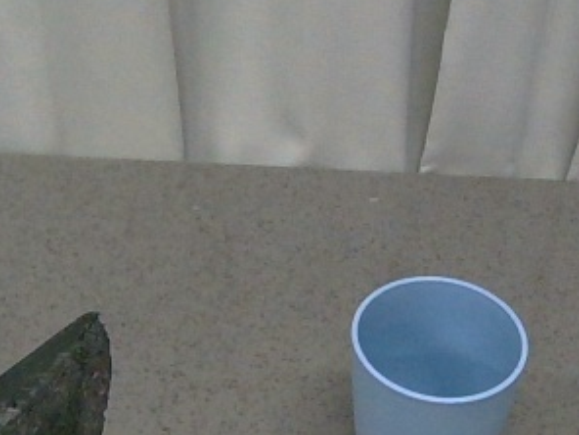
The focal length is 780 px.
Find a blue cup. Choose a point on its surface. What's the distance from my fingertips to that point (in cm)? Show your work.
Where the fingertips would meet: pixel (425, 364), depth: about 10.2 cm
Blue cup: pixel (439, 343), depth: about 39.9 cm
Forward = object depth - fingertip depth = 39.9 - 10.2 = 29.7 cm
Right of the fingertips: about 3.3 cm
Down from the fingertips: about 5.2 cm
Total distance = sqrt(forward^2 + right^2 + down^2) = sqrt(29.7^2 + 3.3^2 + 5.2^2) = 30.3 cm
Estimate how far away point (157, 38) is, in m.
0.60
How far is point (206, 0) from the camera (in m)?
0.60
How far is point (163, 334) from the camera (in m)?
0.49
